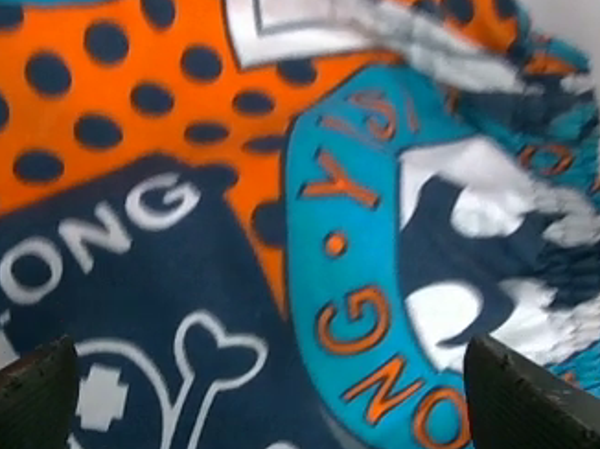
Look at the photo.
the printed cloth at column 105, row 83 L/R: Left.
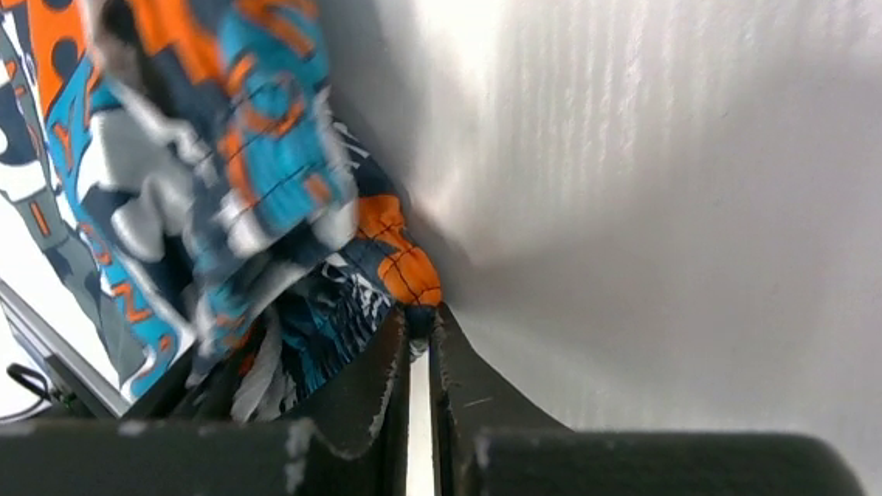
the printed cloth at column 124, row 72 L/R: Left.
